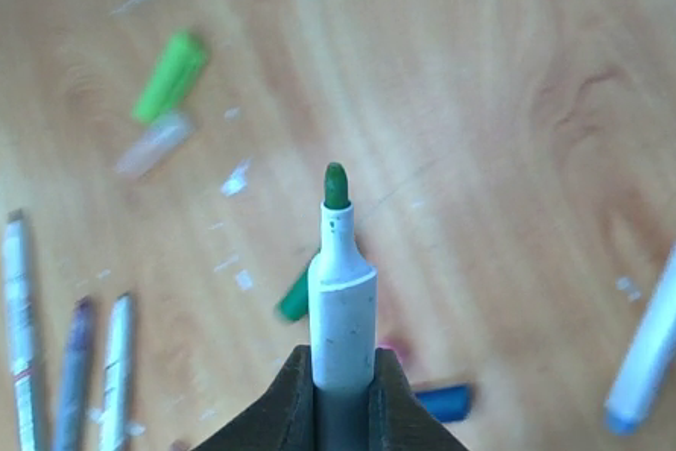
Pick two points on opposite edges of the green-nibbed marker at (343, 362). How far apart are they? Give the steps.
Actual size ≈ 1.2 cm
Endpoints: (312, 362), (374, 362)
Size in pixels = 374 - 312 = 62 px
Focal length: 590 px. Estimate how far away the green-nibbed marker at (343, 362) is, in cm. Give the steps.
Depth = focal length * actual size / size in pixels = 590 * 1.2 / 62 = 11.4 cm
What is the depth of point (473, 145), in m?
0.214
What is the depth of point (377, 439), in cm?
9.0
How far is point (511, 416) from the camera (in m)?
0.221
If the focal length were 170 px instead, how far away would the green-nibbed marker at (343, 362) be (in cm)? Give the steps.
Depth = focal length * actual size / size in pixels = 170 * 1.2 / 62 = 3.3 cm
